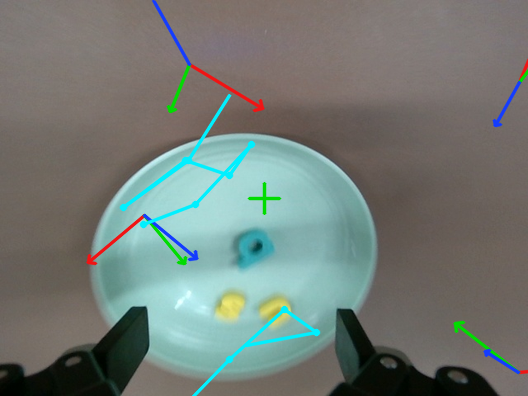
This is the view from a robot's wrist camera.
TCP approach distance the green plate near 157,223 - 6.9cm
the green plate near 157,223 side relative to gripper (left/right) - Left
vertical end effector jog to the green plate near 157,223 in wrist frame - 3.4cm up
